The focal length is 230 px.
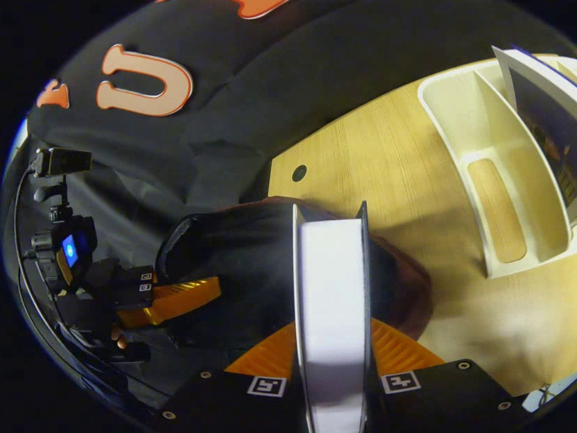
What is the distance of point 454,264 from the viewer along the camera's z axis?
26.2 cm

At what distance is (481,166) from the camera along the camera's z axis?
10.31 inches

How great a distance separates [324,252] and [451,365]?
83 mm

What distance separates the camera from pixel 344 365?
3.36 inches

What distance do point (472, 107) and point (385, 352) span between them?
325 mm

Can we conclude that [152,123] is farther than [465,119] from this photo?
Yes

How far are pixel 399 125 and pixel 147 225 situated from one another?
28.32 inches

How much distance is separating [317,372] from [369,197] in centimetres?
37.0

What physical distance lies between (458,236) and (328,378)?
0.991 ft

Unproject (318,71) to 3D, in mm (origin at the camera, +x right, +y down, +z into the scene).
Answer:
(53, -381, 421)

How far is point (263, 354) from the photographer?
90 millimetres

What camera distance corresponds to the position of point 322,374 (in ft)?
0.280

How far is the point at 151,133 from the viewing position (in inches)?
20.23

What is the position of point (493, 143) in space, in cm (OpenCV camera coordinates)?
(31.9, -15.0, 23.9)

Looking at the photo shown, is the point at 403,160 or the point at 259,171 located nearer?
the point at 403,160

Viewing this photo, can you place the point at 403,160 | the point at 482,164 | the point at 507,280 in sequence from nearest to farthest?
the point at 507,280, the point at 482,164, the point at 403,160

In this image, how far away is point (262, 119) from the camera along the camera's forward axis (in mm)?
517

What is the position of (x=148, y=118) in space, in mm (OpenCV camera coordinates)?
(-384, -307, 470)

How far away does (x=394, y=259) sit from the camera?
22.9 cm

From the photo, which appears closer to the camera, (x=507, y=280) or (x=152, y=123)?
(x=507, y=280)

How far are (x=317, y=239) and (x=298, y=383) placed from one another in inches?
3.06

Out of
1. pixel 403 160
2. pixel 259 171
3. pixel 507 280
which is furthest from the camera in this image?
pixel 259 171

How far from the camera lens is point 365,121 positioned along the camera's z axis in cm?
46.8
